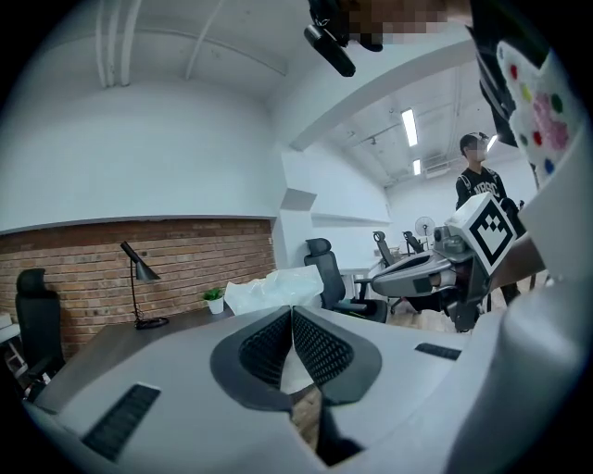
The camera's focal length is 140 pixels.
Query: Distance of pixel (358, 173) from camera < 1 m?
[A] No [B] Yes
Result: [A] No
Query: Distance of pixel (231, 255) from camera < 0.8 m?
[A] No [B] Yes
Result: [A] No
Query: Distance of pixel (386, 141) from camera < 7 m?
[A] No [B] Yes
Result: [B] Yes
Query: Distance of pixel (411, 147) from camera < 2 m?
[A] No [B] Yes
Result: [A] No
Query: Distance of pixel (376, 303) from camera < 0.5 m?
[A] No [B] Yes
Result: [A] No
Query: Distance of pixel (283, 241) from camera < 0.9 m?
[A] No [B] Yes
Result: [A] No
